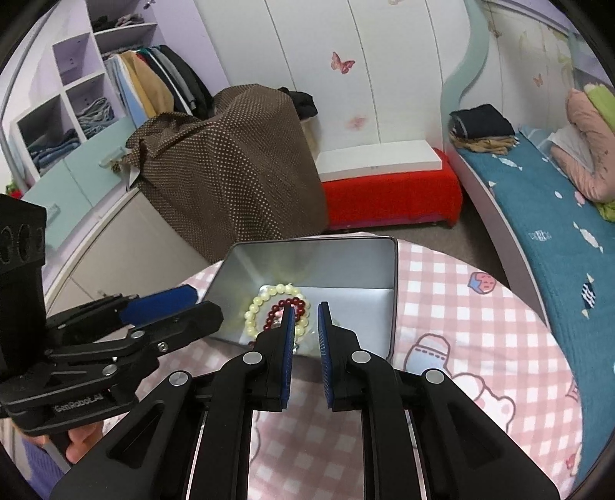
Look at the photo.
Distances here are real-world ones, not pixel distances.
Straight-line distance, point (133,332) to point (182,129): 79.6 cm.
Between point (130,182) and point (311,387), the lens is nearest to point (311,387).
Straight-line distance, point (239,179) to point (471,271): 62.2 cm.
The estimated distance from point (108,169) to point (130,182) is 12.5 cm.
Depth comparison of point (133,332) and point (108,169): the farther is point (108,169).
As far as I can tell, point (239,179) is 64.8 cm from the camera.
